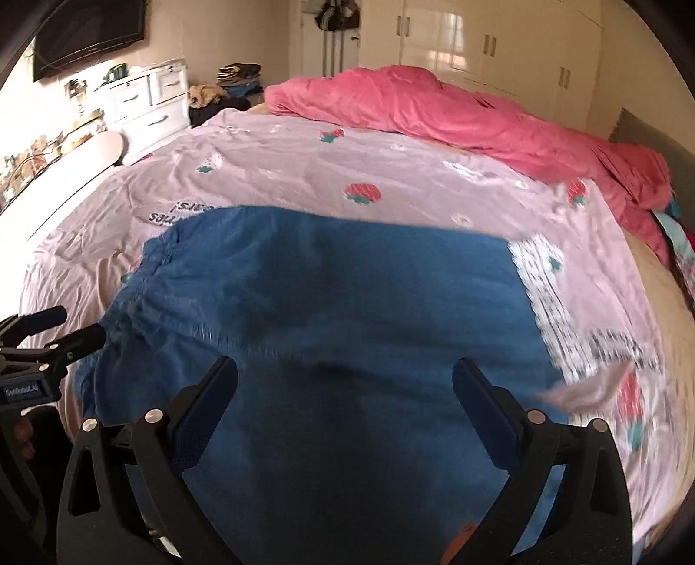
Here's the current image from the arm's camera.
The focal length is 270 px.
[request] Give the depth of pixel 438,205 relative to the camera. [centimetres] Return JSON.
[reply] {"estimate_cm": 37.2}
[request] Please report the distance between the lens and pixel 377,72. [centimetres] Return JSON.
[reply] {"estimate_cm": 59.8}
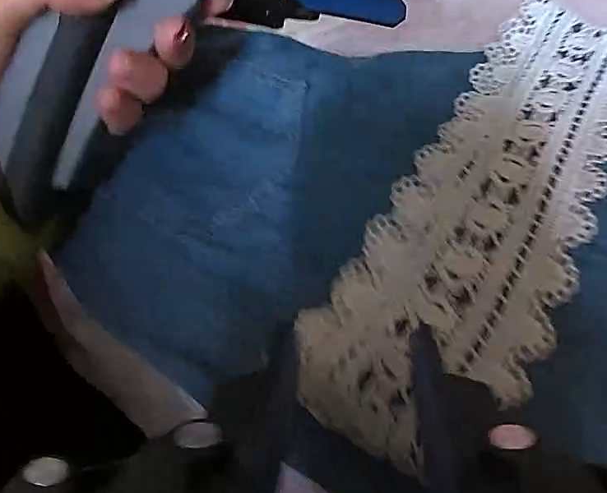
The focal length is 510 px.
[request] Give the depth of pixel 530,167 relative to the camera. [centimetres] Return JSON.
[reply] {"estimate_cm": 17.0}
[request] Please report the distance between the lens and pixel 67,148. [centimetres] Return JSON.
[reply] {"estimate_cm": 16.9}
